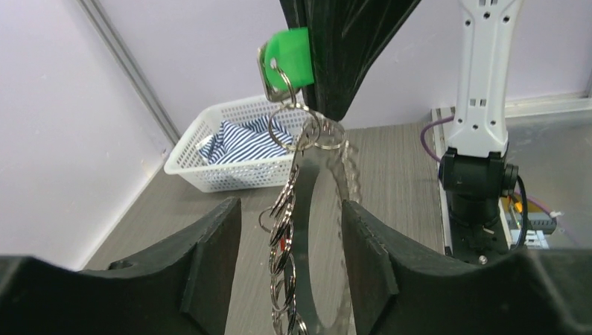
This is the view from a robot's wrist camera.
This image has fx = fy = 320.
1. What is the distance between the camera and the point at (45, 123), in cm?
Approx. 65.1 cm
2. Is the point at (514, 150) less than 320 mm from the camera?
No
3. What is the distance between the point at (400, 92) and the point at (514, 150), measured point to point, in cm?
Approx. 25.5 cm
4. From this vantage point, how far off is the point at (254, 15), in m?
Approx. 0.690 m
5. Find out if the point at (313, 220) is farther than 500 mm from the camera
Yes
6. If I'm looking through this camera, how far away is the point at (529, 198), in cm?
Approx. 49.7 cm
